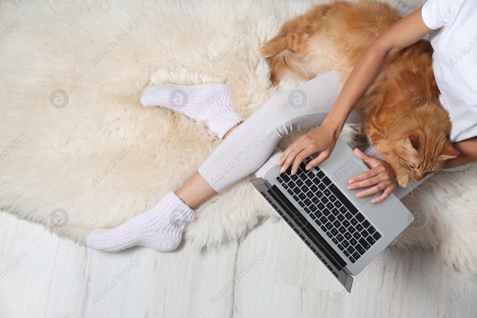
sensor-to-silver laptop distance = 74.9 cm
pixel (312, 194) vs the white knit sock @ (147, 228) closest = Pixel (312, 194)
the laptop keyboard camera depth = 74.8 cm
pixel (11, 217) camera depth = 100.4 cm
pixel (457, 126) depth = 76.9 cm
